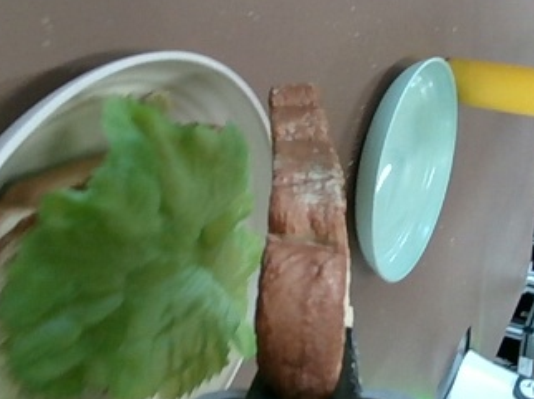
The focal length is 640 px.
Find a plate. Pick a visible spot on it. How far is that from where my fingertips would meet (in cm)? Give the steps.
Where the fingertips would meet: at (311, 363), depth ≈ 16.4 cm
Plate: at (410, 139), depth ≈ 59.1 cm
Ahead = object depth - fingertip depth = 59.1 - 16.4 = 42.7 cm
Right of the fingertips ≈ 6.4 cm
Down from the fingertips ≈ -4.5 cm
Straight-line distance = sqrt(ahead^2 + right^2 + down^2) = sqrt(42.7^2 + 6.4^2 + (-4.5)^2) = 43.4 cm
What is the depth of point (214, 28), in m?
0.315
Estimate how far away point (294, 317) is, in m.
0.121
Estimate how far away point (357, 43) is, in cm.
46.5
